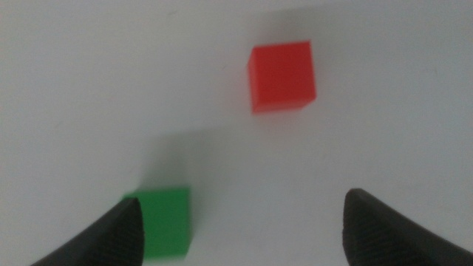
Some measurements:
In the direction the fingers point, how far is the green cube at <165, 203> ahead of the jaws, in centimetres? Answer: 12.7 cm
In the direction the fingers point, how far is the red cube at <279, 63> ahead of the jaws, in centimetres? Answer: 17.1 cm
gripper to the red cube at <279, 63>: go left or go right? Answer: right
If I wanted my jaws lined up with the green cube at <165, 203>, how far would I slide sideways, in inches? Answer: 2.4 in left
